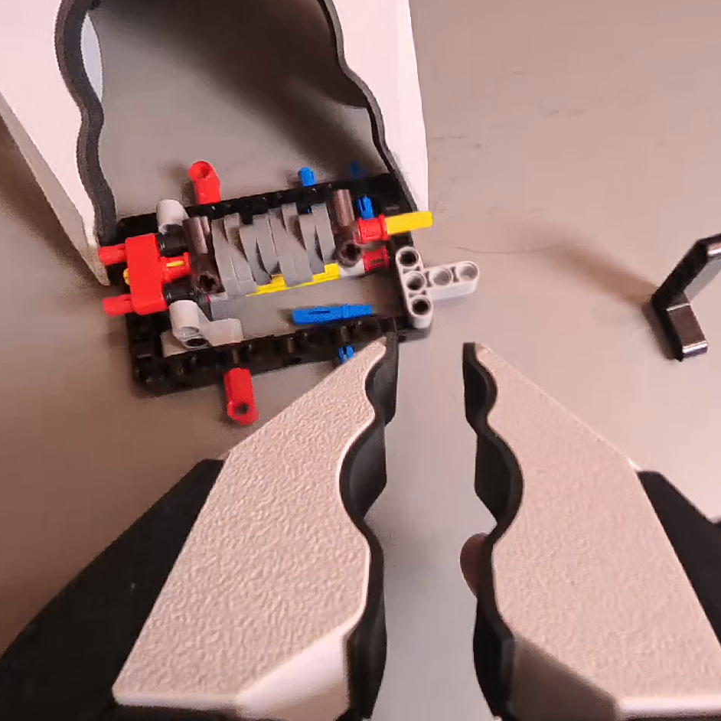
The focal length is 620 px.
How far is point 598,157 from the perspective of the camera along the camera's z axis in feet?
0.685

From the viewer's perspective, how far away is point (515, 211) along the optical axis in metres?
0.205

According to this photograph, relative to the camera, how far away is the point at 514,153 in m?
0.212

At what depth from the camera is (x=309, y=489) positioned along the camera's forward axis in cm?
9.0

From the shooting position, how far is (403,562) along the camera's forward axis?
171 mm

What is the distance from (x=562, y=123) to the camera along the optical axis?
0.215 meters

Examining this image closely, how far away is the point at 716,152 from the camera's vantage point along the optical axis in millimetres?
205

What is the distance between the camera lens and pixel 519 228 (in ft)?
0.666

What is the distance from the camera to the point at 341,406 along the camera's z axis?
4.29 inches

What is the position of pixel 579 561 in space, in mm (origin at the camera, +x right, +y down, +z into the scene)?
(29, 26, 74)
